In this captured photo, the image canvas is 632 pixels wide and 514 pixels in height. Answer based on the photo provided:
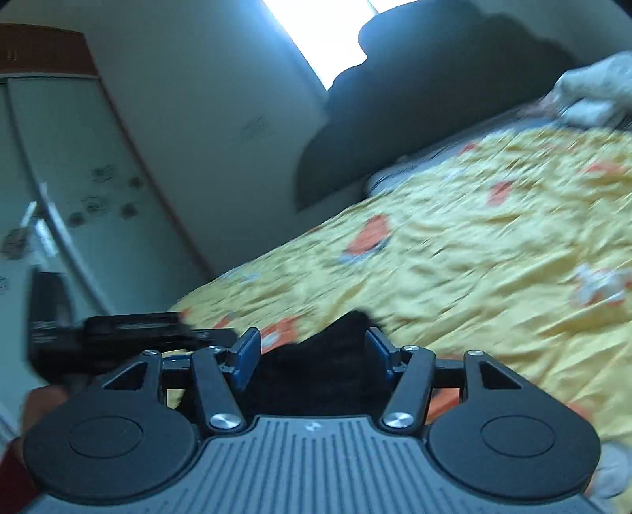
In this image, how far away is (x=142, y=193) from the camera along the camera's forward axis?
1.560m

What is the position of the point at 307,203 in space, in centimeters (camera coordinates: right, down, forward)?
(-3.8, -33.6, 157.9)

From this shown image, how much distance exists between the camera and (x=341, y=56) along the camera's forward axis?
51.23 inches

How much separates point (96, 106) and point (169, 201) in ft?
2.904

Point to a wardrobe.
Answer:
[59,158]

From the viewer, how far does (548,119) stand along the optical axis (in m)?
0.726

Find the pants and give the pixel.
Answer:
(316, 356)

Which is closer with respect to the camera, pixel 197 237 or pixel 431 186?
pixel 431 186

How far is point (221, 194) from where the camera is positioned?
5.451ft

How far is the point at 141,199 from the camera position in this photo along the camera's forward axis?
60.60 inches

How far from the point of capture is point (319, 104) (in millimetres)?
1388

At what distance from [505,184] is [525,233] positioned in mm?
178

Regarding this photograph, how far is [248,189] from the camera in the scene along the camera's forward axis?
162.8 cm

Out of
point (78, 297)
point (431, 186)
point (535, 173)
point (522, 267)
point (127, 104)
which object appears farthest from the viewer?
point (127, 104)

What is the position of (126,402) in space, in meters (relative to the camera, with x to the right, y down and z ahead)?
(-0.045, 0.033, 0.055)

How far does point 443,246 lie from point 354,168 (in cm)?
119.9

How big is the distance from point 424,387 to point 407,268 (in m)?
0.314

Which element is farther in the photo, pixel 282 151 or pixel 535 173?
pixel 282 151

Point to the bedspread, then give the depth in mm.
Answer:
(474,257), 302 mm

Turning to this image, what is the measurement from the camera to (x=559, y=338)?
151mm
